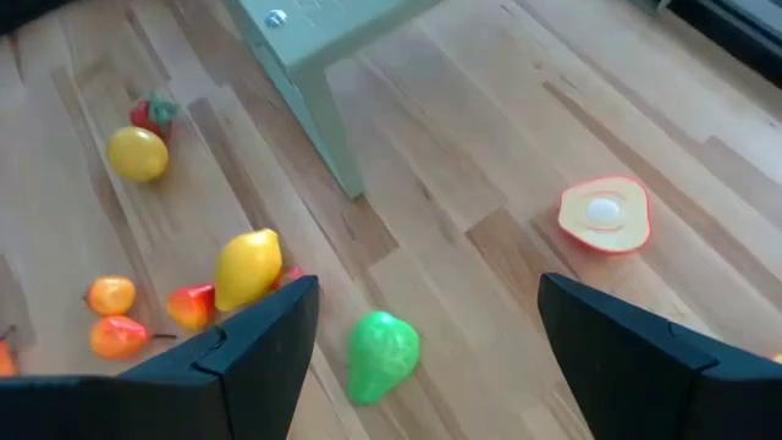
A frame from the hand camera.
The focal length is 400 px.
Which would a vertical shutter slit moving right-to-left across the frame expose first, the green fruit at pixel (381,355) or the halved fruit at pixel (604,214)? -> The halved fruit.
Sliding the halved fruit at pixel (604,214) away from the green fruit at pixel (381,355)? Push it left or right, as the camera sees it? -> Right.
Trimming the picture strip by strip from its top, does the green fruit at pixel (381,355) survive longer than the halved fruit at pixel (604,214)? -> Yes.
If you convert top-origin pixel y to y-up coordinates using y' = height - y, which has the larger y', the halved fruit at pixel (604,214) or the green fruit at pixel (381,355)? -> The halved fruit.
